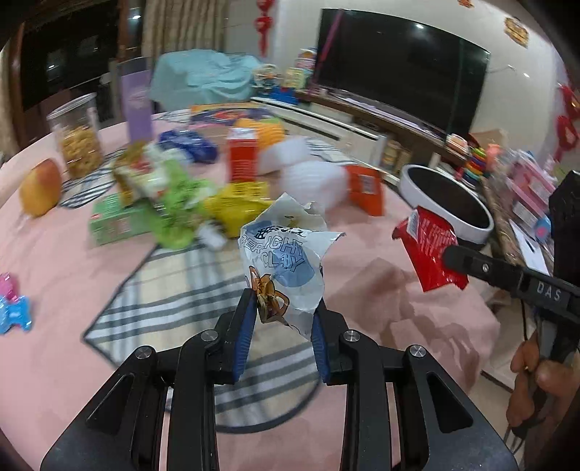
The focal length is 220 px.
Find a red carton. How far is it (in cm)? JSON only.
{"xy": [242, 139], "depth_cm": 20.1}
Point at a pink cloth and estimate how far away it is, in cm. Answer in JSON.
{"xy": [454, 332], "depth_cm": 15.6}
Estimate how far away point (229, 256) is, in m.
0.202
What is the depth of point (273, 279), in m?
0.104
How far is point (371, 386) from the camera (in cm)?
5.2
